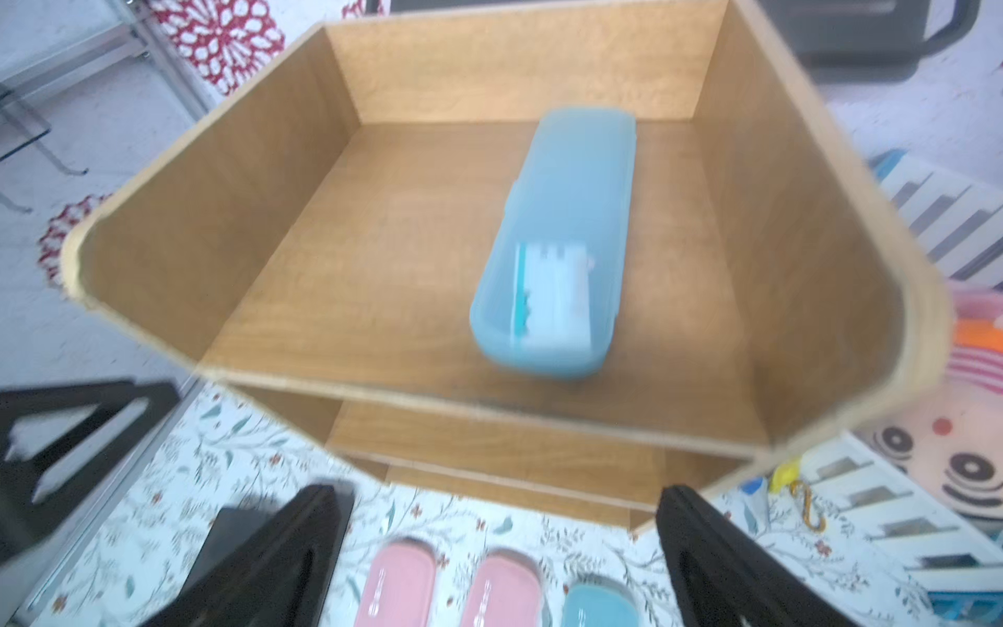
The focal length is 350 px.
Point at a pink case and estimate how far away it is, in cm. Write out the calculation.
Position in the image: (395, 604)
Endpoints: (367, 581), (432, 594)
Apparent size = sqrt((432 - 367)**2 + (594 - 581)**2) = 66 px
Actual size ~ 8.0 cm
Depth = focal length * actual size / apparent size = 350 * 8.0 / 66 = 42.4 cm
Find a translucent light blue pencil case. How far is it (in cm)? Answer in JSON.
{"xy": [545, 308], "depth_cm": 17.6}
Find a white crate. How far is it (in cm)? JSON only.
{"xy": [904, 519], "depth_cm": 33.8}
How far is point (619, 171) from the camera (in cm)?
23.3
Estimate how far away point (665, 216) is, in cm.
22.8
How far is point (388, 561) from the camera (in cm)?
42.3
